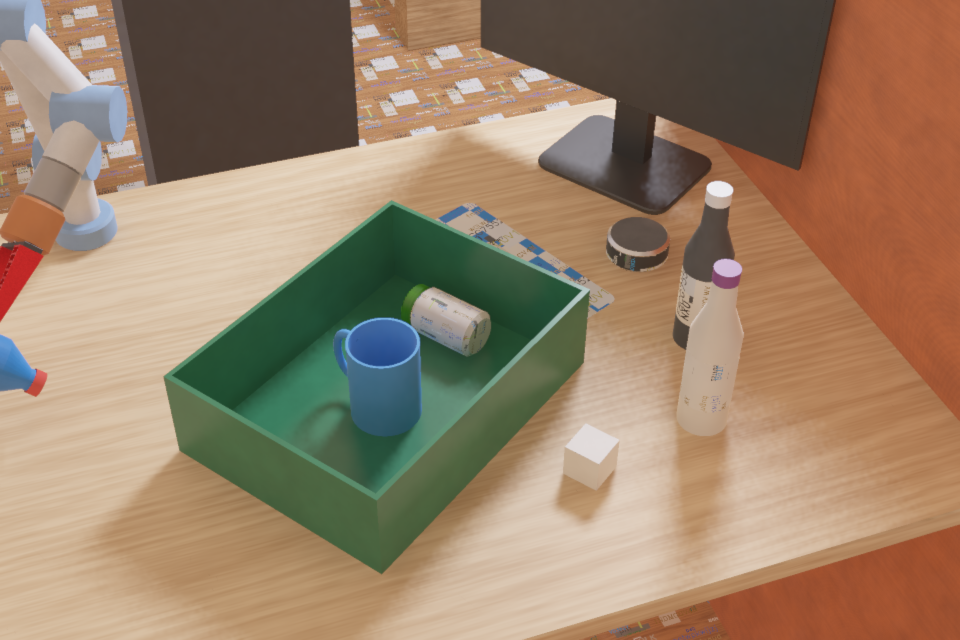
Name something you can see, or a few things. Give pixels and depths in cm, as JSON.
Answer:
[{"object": "monitor", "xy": [672, 76], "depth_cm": 178.2}, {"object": "cube", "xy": [590, 456], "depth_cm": 143.6}]

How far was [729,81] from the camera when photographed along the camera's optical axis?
1.729 meters

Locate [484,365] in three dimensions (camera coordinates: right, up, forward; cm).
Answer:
(0.6, -5.6, 160.3)

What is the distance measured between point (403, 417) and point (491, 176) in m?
0.530

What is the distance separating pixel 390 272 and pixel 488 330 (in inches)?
7.25

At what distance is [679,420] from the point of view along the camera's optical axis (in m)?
1.532

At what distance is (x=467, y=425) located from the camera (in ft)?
4.585

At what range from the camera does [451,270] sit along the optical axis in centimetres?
165.7

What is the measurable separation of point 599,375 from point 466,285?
20.8 cm

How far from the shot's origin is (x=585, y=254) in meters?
1.773

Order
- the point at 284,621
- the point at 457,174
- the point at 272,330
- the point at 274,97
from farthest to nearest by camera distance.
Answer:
1. the point at 274,97
2. the point at 457,174
3. the point at 272,330
4. the point at 284,621

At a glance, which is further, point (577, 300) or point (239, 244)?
point (239, 244)

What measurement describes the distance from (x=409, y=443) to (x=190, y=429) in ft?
0.817

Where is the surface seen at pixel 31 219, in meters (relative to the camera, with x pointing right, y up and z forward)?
(-0.502, 0.113, 1.452)

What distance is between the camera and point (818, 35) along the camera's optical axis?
5.281 feet

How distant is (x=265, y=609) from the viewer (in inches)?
52.56

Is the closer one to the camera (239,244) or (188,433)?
(188,433)

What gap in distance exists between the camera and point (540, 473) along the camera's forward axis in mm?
1476
